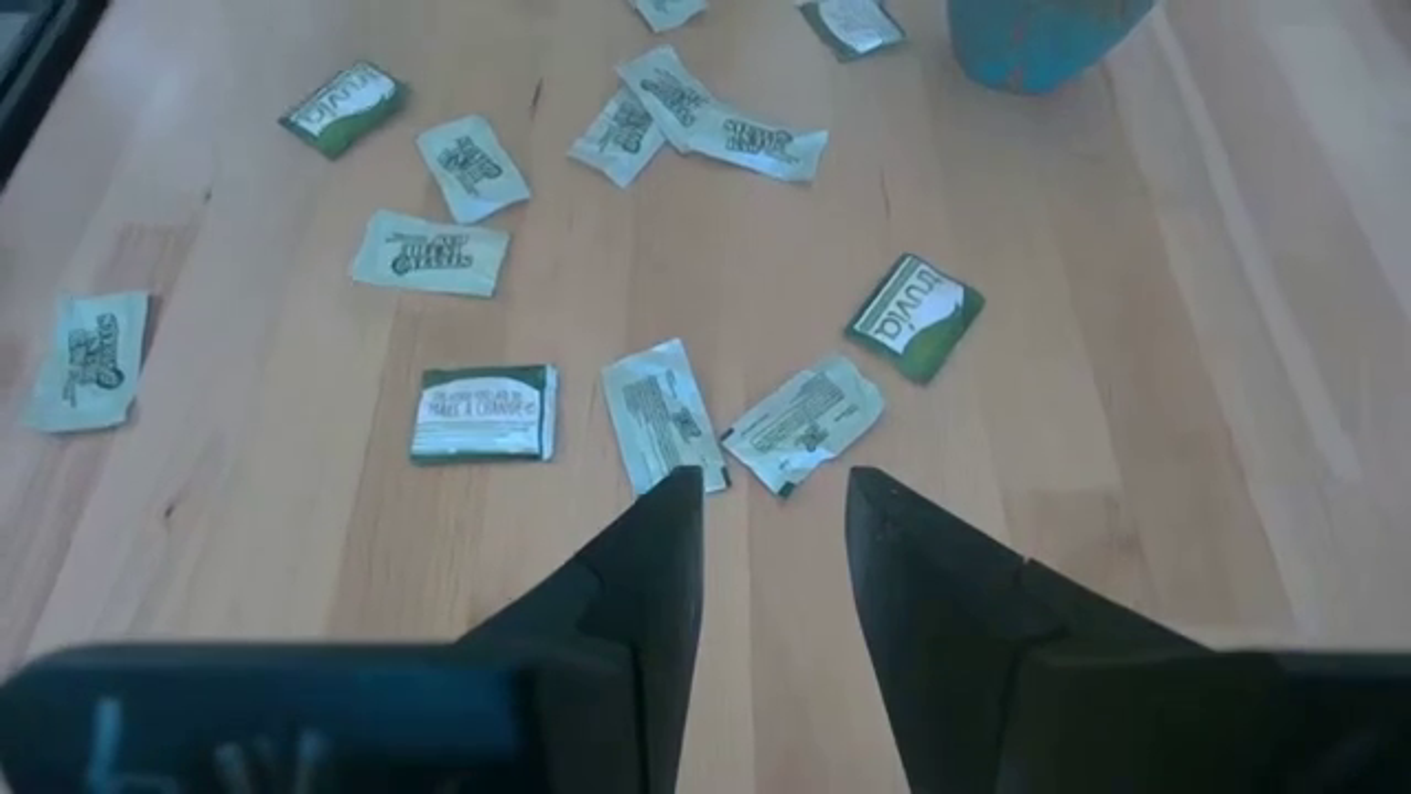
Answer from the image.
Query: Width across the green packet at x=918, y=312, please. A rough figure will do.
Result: Approximately 39mm.
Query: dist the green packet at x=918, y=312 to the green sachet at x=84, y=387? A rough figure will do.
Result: Approximately 329mm.
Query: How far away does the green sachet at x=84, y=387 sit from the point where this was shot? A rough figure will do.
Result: Approximately 272mm.
